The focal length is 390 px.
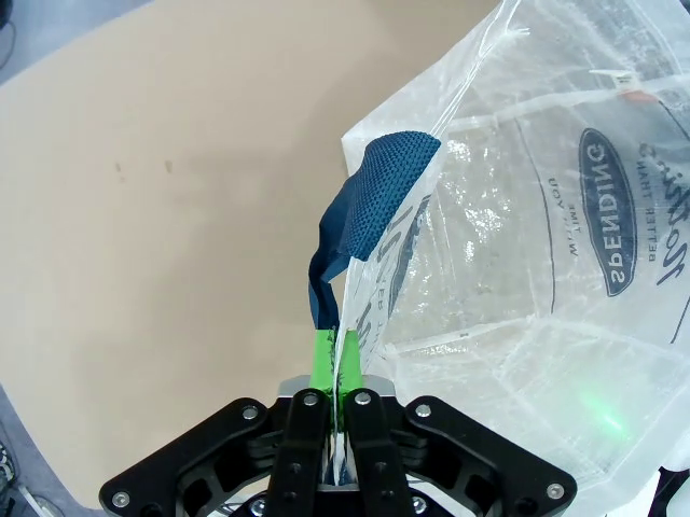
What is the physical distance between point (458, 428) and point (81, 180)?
1.336 feet

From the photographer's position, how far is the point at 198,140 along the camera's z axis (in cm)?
35.6

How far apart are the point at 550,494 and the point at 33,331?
1.585 feet

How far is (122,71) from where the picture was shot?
332mm

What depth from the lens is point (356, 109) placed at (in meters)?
0.375

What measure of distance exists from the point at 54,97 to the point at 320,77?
0.297m

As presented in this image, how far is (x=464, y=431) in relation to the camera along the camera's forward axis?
9.3 cm

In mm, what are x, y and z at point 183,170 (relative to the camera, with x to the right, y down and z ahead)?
(-150, -95, 358)

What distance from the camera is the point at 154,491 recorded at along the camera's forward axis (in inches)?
2.78

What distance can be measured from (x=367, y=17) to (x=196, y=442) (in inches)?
16.58

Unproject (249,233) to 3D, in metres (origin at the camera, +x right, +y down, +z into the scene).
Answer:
(-0.085, -0.033, 0.377)

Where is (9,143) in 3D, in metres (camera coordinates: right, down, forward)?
(-0.372, -0.140, 0.316)

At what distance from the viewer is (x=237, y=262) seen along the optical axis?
37.9 cm

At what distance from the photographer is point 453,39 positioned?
0.378m

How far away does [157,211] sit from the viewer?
1.178ft

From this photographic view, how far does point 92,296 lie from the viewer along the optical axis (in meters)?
0.357

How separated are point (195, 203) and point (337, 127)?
16.0 cm

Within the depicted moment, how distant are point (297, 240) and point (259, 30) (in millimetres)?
225
